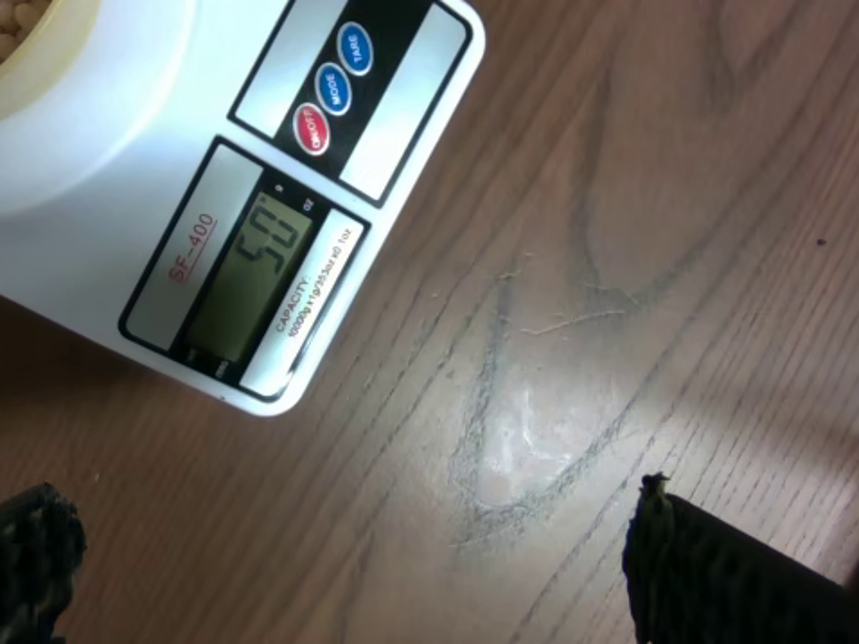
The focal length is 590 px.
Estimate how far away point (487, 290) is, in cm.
21.5
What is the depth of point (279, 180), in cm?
18.3
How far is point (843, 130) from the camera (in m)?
0.228
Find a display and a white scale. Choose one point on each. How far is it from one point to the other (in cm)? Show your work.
Display: pixel (256, 268), depth ≈ 18.5 cm
White scale: pixel (196, 259), depth ≈ 18.0 cm
Offset across the image ≈ 1.8 cm
Depth offset = 18.5 - 18.0 = 0.5 cm
Total distance = √(offset across the image² + depth offset²) = √(1.8² + 0.5²) = 1.9 cm
